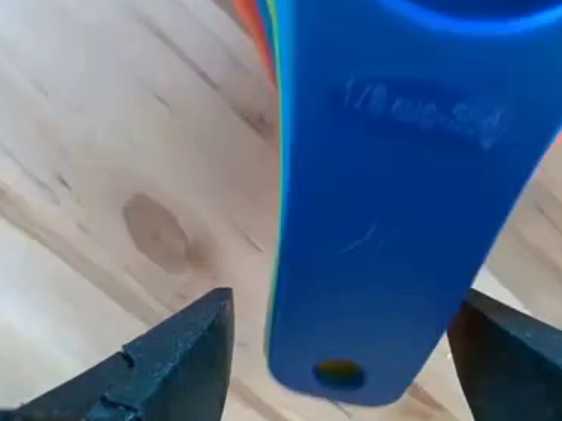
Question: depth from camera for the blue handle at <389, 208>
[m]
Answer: 0.08

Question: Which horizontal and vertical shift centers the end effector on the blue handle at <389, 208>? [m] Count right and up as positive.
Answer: [0.00, 0.03]

